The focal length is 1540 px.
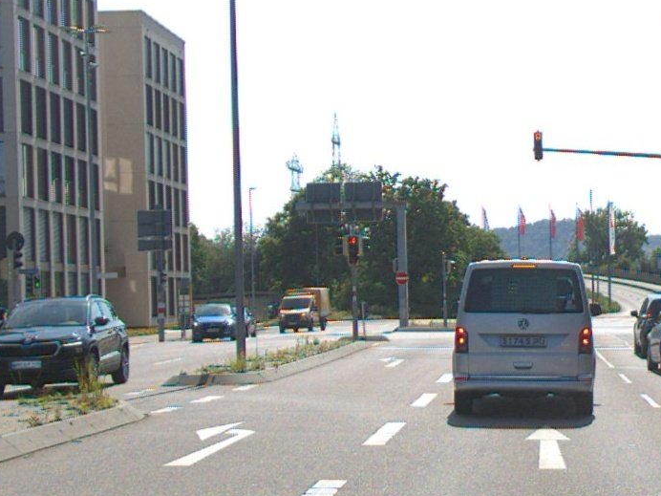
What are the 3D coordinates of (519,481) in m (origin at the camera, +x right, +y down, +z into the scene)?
(1.54, 1.83, 12.63)

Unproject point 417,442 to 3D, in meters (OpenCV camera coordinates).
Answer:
(0.91, 1.95, 16.28)

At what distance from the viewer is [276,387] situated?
26563 mm

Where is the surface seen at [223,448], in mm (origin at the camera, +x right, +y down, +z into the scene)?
(-1054, 1896, 15563)

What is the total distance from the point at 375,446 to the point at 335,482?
3192 millimetres

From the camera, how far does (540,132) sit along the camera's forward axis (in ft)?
157

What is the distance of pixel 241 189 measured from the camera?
30.1 m

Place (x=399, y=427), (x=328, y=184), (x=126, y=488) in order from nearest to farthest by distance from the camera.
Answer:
(x=126, y=488) → (x=399, y=427) → (x=328, y=184)

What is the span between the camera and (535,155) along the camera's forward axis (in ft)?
157

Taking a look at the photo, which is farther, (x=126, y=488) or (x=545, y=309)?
(x=545, y=309)

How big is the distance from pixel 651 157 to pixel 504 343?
2981 centimetres

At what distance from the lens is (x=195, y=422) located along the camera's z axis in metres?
18.8

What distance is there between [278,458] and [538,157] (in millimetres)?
34157

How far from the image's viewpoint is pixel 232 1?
30114 millimetres

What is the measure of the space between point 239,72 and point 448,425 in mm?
13427

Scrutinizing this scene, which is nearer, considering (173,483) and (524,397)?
(173,483)

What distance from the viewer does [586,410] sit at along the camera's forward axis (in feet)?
65.2

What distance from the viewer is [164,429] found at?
18057mm

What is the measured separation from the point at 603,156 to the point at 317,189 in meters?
29.2

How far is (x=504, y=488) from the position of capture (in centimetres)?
1217

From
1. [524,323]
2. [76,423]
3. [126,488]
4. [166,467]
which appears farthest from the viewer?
[524,323]

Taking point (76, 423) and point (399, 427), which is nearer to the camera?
point (76, 423)

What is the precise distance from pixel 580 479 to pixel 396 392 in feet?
40.7
